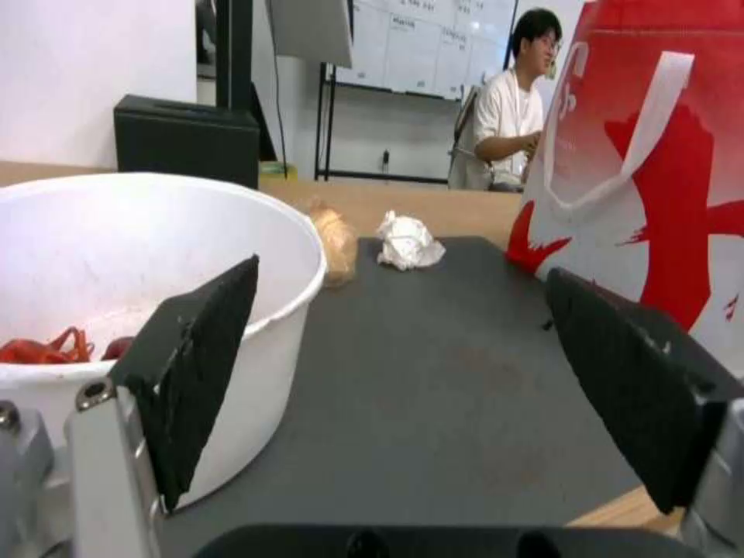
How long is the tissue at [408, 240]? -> 9.2 cm
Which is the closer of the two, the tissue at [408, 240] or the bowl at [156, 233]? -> the bowl
